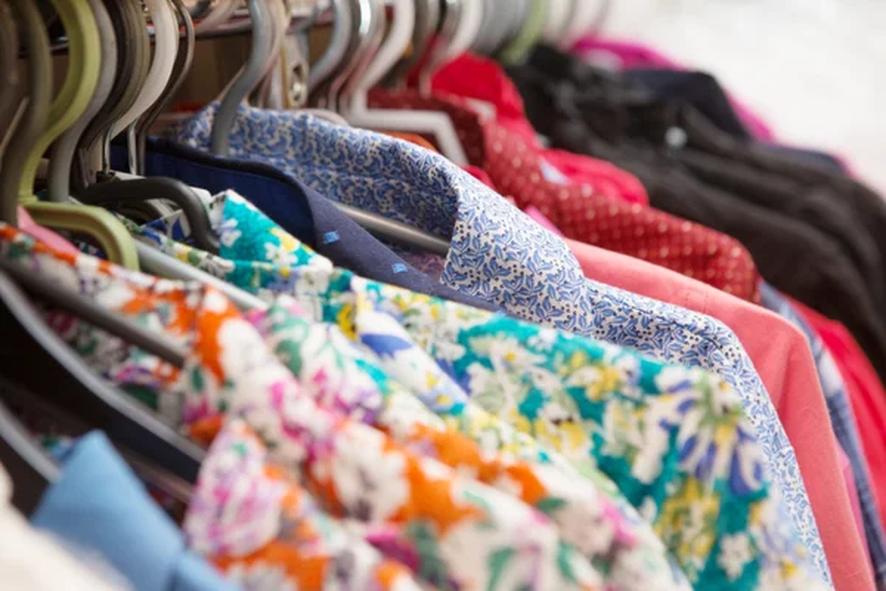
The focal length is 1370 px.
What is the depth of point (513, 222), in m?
0.705
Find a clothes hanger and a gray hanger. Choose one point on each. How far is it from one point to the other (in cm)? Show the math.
Clothes hanger: at (155, 192), depth ~ 65.7 cm
Gray hanger: at (192, 274), depth ~ 61.2 cm
Offset across the image ~ 4.7 cm
Depth offset = 65.7 - 61.2 = 4.5 cm
Straight-line distance = sqrt(offset across the image**2 + depth offset**2) = sqrt(4.7**2 + 4.5**2) = 6.5 cm
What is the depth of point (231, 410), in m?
0.546
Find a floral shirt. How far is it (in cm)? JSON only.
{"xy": [561, 401], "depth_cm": 59.5}
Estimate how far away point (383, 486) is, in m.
0.535
